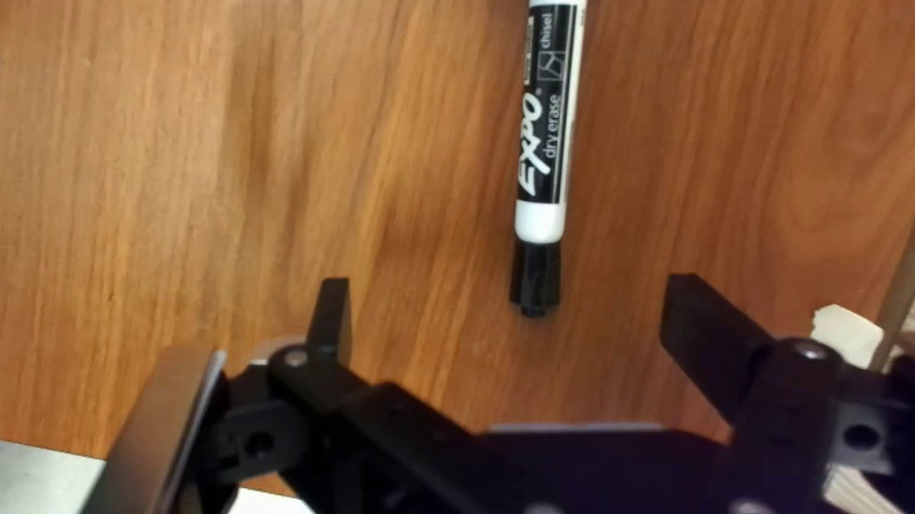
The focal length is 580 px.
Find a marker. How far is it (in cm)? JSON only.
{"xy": [547, 127], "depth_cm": 19.4}
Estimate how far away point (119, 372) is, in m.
0.224
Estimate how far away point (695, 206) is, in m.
0.207
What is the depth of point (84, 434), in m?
0.230
